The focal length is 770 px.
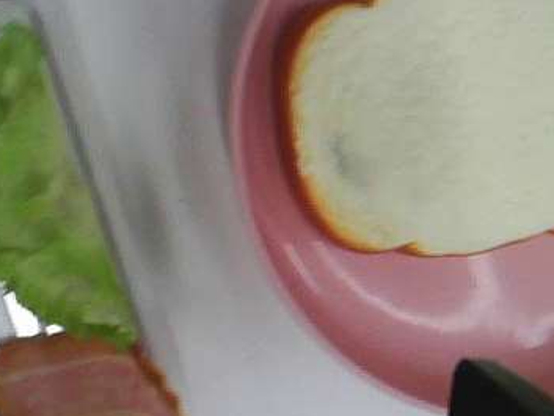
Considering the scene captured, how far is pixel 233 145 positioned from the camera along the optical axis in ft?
0.887

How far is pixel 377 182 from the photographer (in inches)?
11.32

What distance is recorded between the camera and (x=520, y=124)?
29.3cm

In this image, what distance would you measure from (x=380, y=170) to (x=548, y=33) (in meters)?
0.076

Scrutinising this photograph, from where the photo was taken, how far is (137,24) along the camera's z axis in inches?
11.38

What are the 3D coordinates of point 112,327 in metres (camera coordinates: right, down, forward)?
(-0.049, 0.036, 0.229)

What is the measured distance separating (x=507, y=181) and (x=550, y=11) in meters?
0.062

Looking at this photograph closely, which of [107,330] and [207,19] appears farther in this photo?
[207,19]

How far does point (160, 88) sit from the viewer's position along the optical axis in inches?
11.54

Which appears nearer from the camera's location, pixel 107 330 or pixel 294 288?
pixel 107 330

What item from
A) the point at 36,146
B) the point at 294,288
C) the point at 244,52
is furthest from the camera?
the point at 294,288

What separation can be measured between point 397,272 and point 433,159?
0.166ft

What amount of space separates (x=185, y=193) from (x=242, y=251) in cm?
3.2

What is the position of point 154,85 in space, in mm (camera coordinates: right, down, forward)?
(-47, -47, 292)

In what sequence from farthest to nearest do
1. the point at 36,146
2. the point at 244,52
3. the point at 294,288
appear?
the point at 294,288 > the point at 244,52 > the point at 36,146

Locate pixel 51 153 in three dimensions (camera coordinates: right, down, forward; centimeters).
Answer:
(-6.7, -1.7, 22.6)

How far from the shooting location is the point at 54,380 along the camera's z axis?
11.29 inches

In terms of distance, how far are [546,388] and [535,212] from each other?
7.1 centimetres

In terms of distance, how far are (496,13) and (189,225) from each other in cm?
13.5

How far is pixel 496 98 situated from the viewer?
0.952 feet

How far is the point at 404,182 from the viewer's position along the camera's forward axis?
0.289 metres

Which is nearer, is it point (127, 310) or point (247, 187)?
point (127, 310)

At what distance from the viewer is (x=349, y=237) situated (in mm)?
290
